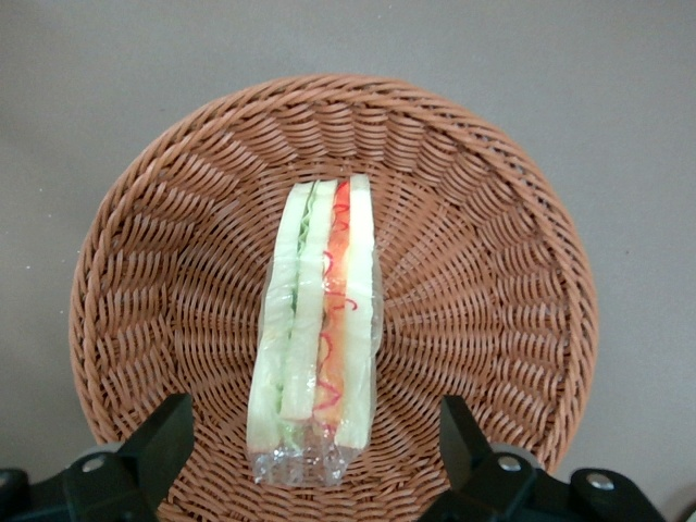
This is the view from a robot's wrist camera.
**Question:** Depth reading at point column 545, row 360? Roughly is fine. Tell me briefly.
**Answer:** Looks like 246mm.

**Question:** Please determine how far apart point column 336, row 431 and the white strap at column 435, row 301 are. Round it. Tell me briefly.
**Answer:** There isn't a white strap in this view.

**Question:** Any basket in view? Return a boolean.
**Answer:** true

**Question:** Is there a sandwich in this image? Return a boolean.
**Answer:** true

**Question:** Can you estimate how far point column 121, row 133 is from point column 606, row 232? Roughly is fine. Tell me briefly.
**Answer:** 326mm

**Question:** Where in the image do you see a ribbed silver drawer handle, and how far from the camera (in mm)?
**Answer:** I can't spot any ribbed silver drawer handle.

